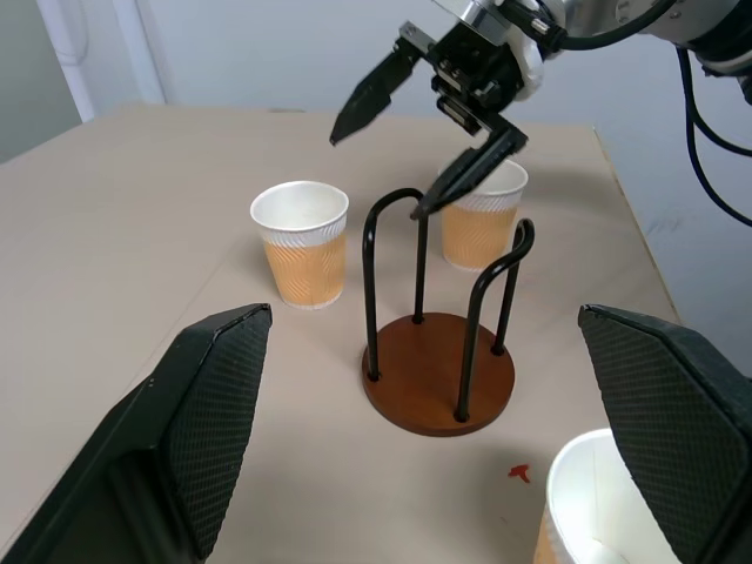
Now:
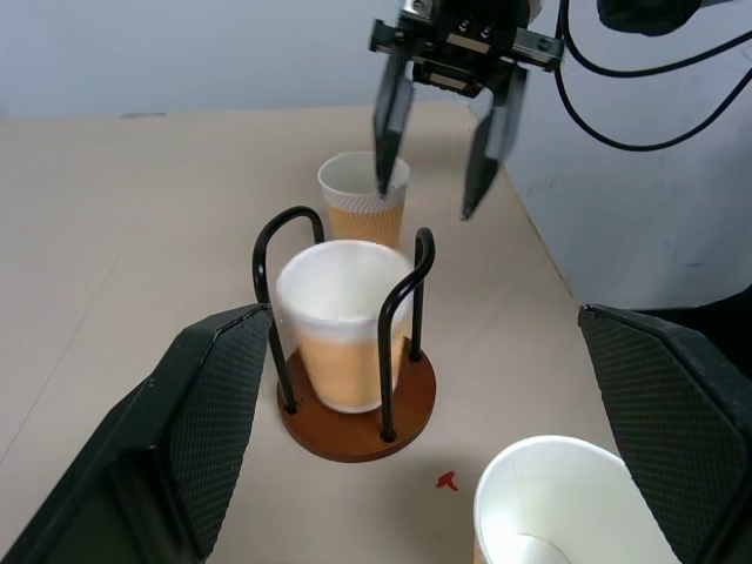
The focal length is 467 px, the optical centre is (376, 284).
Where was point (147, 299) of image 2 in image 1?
[263, 263]
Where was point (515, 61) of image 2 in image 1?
moved
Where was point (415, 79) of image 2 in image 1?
moved
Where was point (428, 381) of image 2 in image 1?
[507, 375]
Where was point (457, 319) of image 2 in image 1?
[551, 325]
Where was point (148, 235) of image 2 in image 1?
hidden
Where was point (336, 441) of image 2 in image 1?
[412, 412]
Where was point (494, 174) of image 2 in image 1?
moved
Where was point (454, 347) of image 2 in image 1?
[543, 351]
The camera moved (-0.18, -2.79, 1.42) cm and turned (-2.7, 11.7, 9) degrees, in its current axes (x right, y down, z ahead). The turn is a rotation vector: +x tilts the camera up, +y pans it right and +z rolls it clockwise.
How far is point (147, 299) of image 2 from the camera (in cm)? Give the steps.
Same point in image 1: (263, 263)
Lens distortion: small
Without the rotation = (263, 263) rotated by (2.7, -11.7, -9) degrees = (151, 266)
Disparity in y = 266 - 299 = -33 px
Pixels from centre = 266 - 284 = -18 px
Depth = (focal length * move down - pixels from centre * move ahead) / disparity = (467 * (-2.79) - (-18) * 1.42) / (-33) = (-1302.93 - (-25.56)) / (-33) = -1277.37 / (-33) = 38.7 cm
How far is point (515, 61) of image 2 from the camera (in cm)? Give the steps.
Same point in image 1: it moved, so can't triangulate
Depth by eye: about 22.1 cm
